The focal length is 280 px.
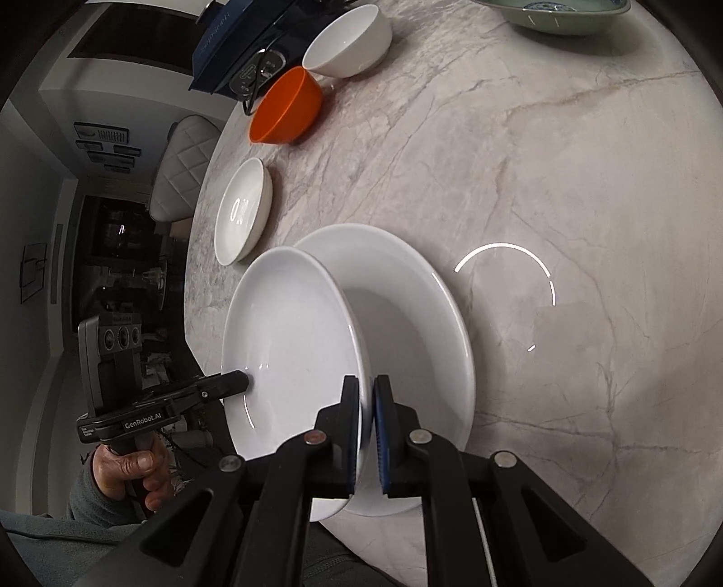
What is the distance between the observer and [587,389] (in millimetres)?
104

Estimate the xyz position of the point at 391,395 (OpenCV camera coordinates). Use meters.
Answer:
(0.011, 0.031, 0.102)

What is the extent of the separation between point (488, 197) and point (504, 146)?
0.040 metres

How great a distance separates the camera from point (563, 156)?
111mm

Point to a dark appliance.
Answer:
(239, 45)

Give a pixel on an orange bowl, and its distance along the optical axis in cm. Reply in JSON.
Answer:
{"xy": [289, 108], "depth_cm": 21.6}

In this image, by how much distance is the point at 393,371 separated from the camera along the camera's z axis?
6.69 inches

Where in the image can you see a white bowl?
[348,40]

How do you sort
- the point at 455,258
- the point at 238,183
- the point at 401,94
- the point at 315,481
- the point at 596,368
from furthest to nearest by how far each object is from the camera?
the point at 238,183
the point at 401,94
the point at 455,258
the point at 596,368
the point at 315,481

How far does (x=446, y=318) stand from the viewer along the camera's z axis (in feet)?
0.452

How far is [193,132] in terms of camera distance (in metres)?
0.797

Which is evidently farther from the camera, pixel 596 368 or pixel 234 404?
pixel 234 404

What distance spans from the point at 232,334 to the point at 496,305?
0.659 feet

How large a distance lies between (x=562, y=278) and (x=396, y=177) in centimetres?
13.7

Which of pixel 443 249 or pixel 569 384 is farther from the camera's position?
pixel 443 249

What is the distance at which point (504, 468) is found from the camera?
6.1cm

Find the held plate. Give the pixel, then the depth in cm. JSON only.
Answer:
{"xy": [289, 352], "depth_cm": 18.8}

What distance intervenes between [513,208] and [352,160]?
0.152 metres

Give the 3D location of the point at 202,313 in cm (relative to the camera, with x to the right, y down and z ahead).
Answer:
(-31.2, 0.1, 47.4)

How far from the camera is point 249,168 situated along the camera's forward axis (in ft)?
1.064

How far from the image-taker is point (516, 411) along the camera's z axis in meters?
0.130
